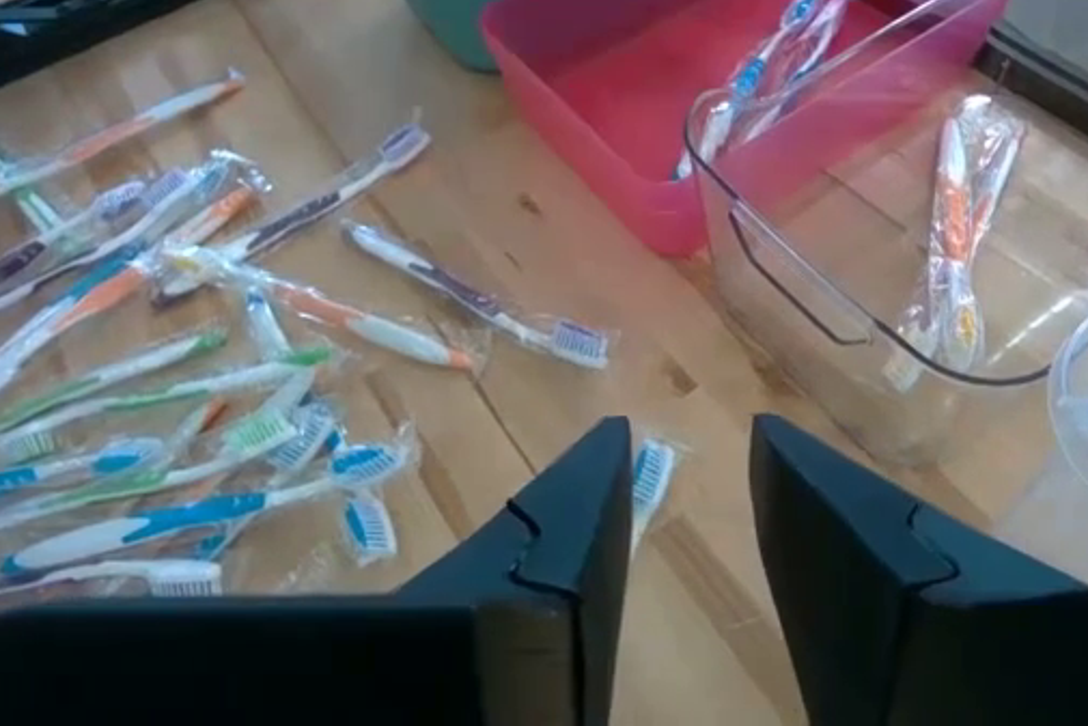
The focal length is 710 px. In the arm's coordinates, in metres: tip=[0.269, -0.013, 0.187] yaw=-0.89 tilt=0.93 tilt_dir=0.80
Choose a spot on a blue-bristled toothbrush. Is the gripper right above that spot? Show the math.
Blue-bristled toothbrush: pixel (367, 464)
Spot straight below the gripper: (742, 647)
Gap right in the picture ~ -0.153 m
Gap up in the picture ~ 0.069 m
Picture right, in the arm's axes = (cos(yaw), sin(yaw)) = (cos(-0.89), sin(-0.89)) = (0.629, -0.777)
Picture up, in the arm's axes = (-sin(yaw), cos(yaw)) = (0.777, 0.629)
Move = gap right * picture right + gap up * picture up = -0.153 * (0.629, -0.777) + 0.069 * (0.777, 0.629) = (-0.043, 0.162) m
Goal = tip + move = (0.269, -0.013) + (-0.043, 0.162) = (0.226, 0.149) m
Distance to move = sqrt((-0.043)**2 + 0.162**2) = 0.168 m
Lined up (within 0.02 m)? 0.168 >= 0.02, so no
